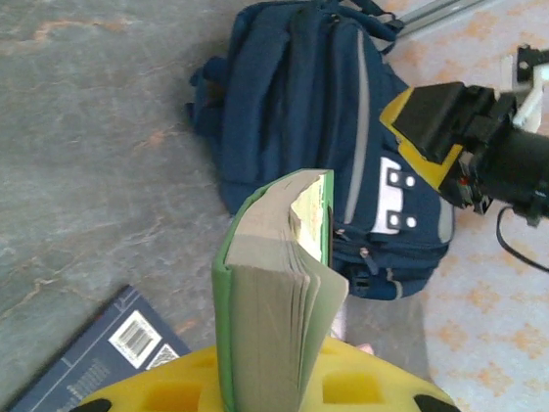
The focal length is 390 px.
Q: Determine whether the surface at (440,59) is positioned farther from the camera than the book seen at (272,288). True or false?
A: true
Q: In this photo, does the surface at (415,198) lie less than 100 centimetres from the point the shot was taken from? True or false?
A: true
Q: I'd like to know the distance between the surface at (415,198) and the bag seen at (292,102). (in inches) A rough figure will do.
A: 12 inches
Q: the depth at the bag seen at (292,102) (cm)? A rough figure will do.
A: 35 centimetres
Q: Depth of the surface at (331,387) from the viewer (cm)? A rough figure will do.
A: 7 centimetres
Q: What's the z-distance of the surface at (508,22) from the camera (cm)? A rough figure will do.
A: 70 centimetres
